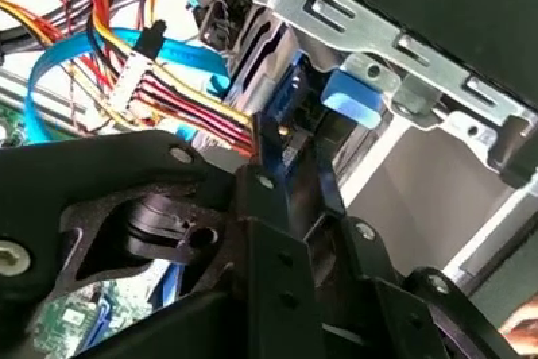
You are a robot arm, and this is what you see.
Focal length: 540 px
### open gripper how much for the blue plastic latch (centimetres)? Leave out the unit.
1.0

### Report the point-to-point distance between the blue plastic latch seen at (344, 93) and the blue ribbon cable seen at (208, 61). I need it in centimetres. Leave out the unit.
6.8

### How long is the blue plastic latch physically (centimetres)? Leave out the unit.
1.7

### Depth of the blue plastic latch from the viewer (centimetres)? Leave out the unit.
14.3

